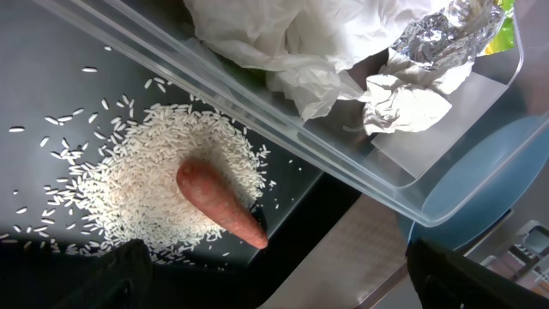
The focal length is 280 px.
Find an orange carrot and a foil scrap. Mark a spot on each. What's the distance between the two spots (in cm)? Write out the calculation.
Orange carrot: at (219, 203), depth ≈ 19.2 cm
Foil scrap: at (442, 30), depth ≈ 14.8 cm
Gap in the image plane ≈ 16.3 cm
Depth gap = 19.2 − 14.8 = 4.4 cm
Straight-line distance = √(gap in the image plane² + depth gap²) = √(16.3² + 4.4²) = 16.9 cm
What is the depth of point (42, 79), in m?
0.14
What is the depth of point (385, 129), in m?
0.22
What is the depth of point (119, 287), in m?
0.08
